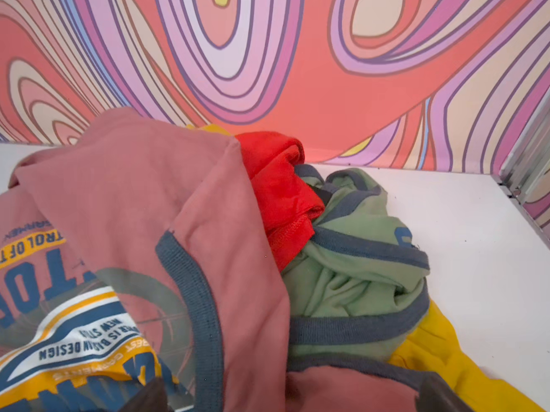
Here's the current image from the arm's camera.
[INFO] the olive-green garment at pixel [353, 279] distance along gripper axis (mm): 100
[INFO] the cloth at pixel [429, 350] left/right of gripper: right
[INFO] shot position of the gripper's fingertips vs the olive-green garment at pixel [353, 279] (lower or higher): lower
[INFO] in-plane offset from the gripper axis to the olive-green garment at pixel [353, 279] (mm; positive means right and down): (+47, +30)
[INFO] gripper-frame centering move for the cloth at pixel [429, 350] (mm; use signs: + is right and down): (+102, +75)
